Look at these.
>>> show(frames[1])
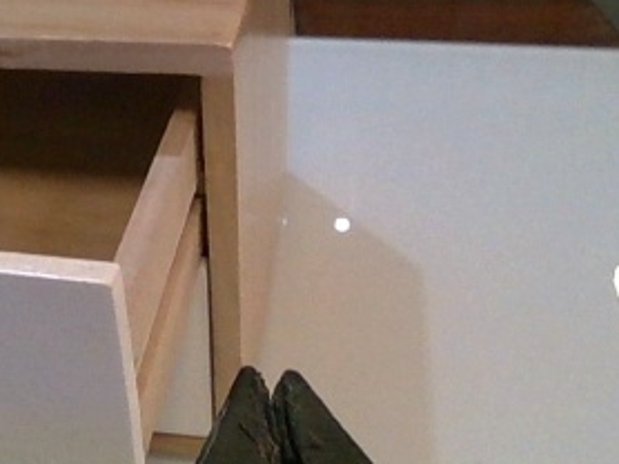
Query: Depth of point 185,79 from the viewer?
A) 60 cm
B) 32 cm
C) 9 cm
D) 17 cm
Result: B
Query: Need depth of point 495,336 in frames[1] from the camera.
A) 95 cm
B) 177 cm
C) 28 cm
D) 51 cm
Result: D
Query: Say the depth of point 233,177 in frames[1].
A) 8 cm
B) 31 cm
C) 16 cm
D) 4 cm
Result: B
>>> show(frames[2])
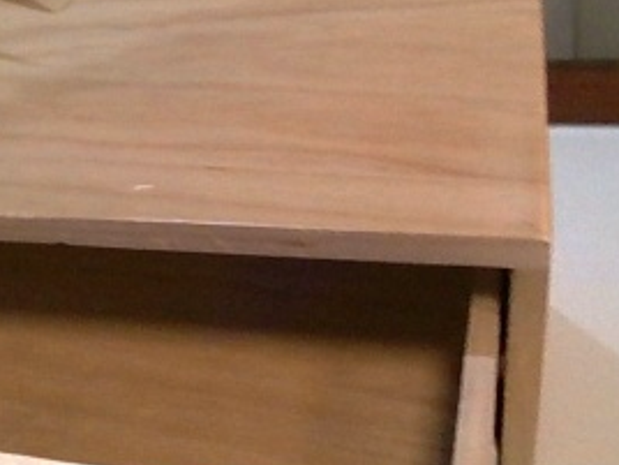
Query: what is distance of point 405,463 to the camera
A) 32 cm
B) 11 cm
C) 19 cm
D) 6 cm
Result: A
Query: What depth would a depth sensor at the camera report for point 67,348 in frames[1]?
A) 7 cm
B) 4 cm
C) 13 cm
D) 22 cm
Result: D
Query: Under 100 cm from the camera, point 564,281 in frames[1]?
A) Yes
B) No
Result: A
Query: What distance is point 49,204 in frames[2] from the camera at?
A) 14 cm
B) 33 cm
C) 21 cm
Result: B
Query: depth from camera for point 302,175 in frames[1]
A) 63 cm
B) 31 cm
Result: A
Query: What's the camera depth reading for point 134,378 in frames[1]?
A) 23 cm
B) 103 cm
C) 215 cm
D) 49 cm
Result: A
